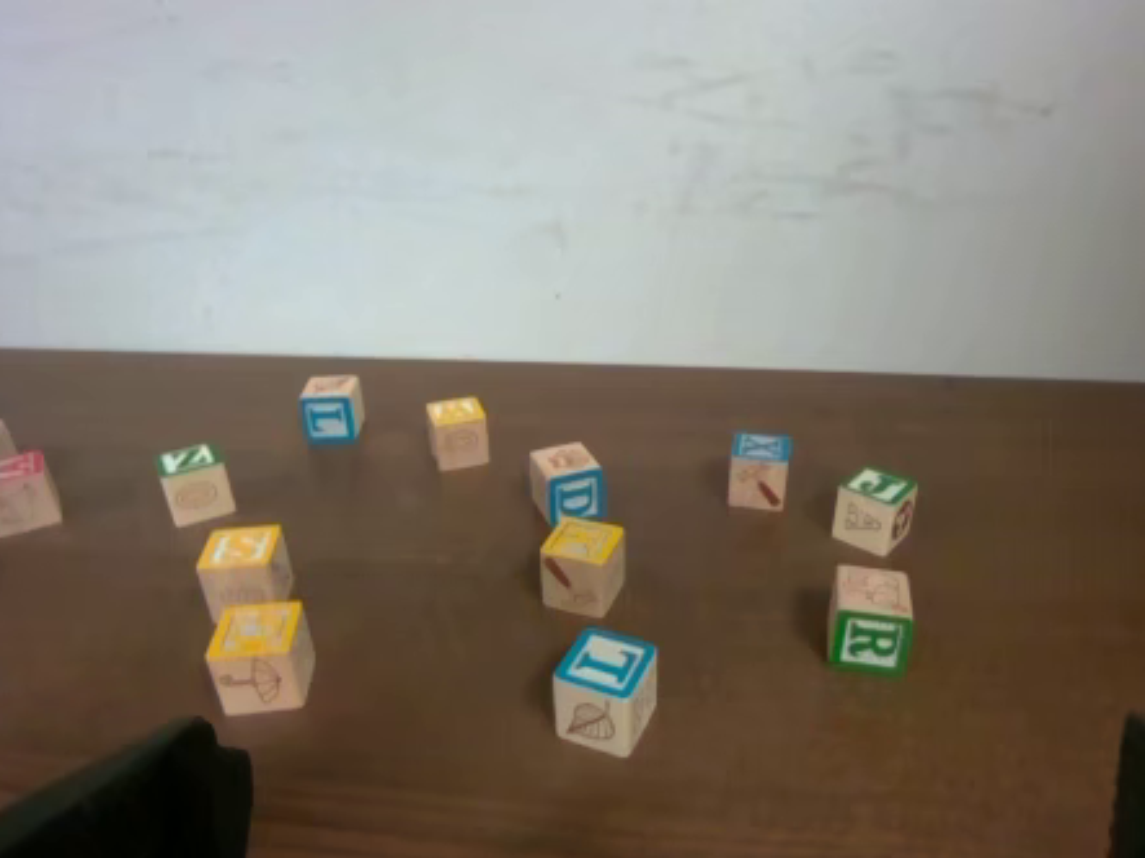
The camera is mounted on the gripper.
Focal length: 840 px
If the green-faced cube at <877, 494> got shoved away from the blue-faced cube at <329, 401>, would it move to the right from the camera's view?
yes
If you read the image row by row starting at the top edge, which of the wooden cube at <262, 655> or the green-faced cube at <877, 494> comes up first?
the green-faced cube
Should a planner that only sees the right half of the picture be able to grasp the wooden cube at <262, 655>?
no
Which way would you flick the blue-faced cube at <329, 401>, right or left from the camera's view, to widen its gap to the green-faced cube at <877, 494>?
left
